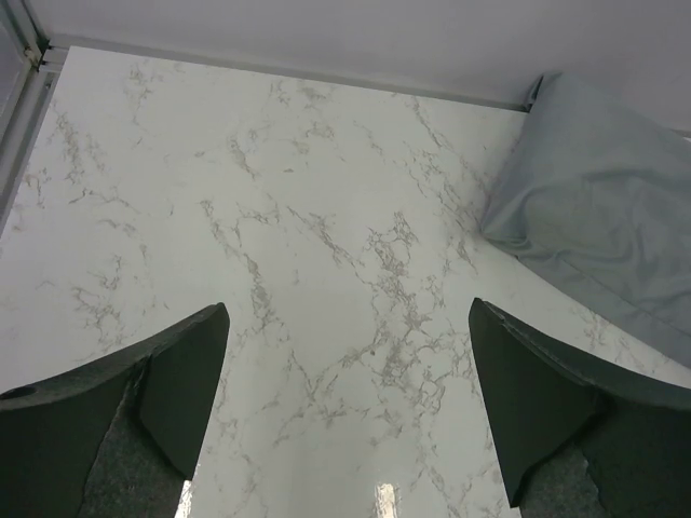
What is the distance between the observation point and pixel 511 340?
11.0cm

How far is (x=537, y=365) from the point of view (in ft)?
0.311

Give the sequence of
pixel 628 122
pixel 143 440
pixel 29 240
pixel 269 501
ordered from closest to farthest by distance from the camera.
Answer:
pixel 143 440 → pixel 269 501 → pixel 29 240 → pixel 628 122

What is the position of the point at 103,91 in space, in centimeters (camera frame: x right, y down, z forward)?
(-31.5, -21.5, 53.1)

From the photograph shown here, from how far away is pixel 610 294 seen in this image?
53.9 centimetres

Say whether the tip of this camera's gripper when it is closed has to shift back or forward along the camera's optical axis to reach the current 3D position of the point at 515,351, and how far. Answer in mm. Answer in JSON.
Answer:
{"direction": "back", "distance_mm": 41}

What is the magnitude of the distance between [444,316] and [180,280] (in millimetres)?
297

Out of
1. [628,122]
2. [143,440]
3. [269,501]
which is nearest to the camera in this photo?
[143,440]

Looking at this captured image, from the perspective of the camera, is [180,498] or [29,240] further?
[29,240]

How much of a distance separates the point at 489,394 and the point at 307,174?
45.3cm

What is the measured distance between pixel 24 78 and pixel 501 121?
0.675 m

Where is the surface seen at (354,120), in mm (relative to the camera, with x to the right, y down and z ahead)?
(5, -201, 605)

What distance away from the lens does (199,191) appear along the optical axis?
49.7cm

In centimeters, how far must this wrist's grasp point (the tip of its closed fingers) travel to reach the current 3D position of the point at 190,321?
5.2

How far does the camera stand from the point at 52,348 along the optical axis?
0.390 metres

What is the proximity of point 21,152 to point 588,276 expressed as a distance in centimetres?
70.3

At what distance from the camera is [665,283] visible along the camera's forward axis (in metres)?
0.506

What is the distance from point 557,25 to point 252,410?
2.111 ft

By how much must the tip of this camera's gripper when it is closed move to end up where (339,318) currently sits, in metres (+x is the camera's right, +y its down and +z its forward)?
(-0.011, 0.045, 0.317)

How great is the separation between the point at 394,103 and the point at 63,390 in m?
0.634

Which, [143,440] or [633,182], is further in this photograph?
[633,182]

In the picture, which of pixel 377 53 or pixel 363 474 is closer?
pixel 363 474

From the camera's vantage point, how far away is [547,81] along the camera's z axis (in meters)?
0.661

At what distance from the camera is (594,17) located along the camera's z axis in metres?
0.585

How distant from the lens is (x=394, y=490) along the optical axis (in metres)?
0.402

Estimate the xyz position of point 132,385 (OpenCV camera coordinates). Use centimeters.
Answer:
(-4.4, 2.5, 8.4)

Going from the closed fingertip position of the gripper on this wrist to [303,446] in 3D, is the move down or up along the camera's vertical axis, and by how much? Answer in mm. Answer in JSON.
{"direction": "down", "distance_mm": 158}
